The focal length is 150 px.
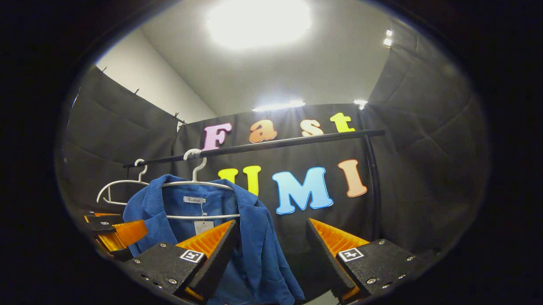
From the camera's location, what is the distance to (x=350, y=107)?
1.168 metres

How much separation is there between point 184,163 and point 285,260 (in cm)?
110.0

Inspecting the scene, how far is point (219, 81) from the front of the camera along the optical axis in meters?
1.869

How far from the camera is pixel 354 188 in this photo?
0.785 m

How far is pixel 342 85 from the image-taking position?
2.063 meters

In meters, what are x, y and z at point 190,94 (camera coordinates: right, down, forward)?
(-1.299, -1.073, 1.823)

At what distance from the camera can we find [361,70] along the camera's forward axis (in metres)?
1.595

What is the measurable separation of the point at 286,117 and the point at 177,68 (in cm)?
182.1

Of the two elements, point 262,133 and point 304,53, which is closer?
point 262,133

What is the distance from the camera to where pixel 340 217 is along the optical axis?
716mm

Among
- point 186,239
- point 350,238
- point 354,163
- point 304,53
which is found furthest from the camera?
point 304,53

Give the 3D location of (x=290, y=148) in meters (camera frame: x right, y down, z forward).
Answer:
(0.142, -0.031, 1.023)

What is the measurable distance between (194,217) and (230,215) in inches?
3.83

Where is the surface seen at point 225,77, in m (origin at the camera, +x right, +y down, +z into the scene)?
(-0.707, -1.324, 1.810)

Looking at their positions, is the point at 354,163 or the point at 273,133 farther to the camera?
the point at 273,133

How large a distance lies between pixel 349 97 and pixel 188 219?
126.17 inches

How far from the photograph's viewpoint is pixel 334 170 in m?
0.874

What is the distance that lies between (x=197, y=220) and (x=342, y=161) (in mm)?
926

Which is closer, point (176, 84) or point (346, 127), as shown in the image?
point (346, 127)

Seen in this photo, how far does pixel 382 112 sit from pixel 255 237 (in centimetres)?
105.1

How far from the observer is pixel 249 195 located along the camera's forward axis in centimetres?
34.4

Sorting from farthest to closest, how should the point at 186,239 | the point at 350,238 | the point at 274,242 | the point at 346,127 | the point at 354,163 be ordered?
1. the point at 346,127
2. the point at 354,163
3. the point at 274,242
4. the point at 186,239
5. the point at 350,238

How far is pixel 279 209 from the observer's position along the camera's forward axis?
0.790 metres
